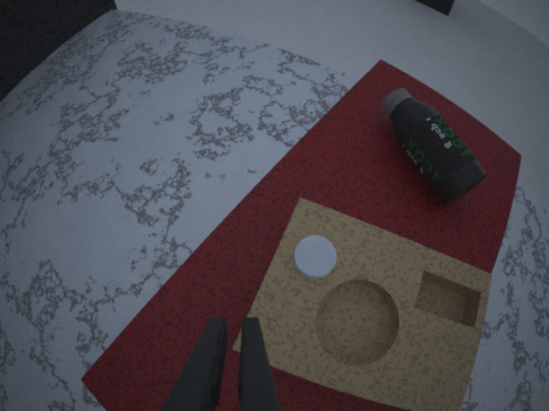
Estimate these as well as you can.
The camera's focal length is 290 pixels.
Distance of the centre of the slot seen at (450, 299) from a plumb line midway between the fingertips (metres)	0.13
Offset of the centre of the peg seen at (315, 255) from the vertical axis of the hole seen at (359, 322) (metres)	0.05
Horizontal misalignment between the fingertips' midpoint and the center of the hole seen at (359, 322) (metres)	0.06
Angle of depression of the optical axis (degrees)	64
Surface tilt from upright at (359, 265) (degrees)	90
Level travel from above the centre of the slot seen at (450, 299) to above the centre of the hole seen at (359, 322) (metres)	0.06
